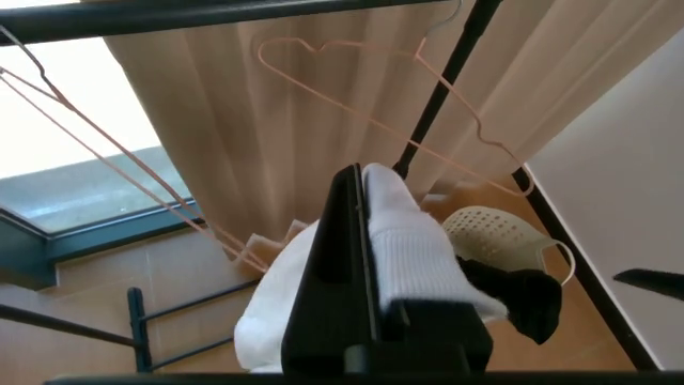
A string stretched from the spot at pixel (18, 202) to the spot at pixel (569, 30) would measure 1.6 m.
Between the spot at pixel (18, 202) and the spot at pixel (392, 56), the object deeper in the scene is the spot at pixel (18, 202).
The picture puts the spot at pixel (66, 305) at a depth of 1.3 m.
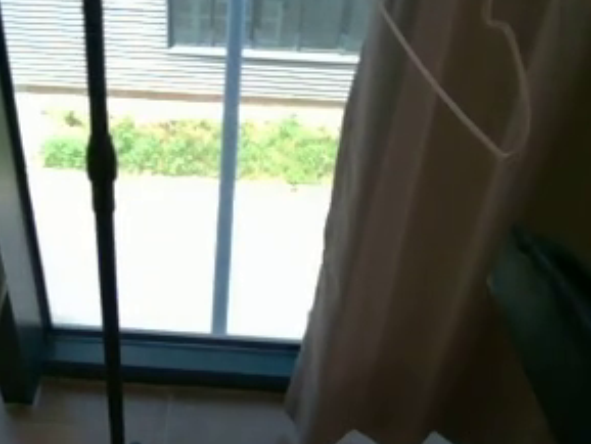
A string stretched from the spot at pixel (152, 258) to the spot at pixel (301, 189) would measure 0.4 m.
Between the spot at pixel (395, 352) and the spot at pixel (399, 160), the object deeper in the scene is the spot at pixel (395, 352).
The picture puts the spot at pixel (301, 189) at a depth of 1.3 m.
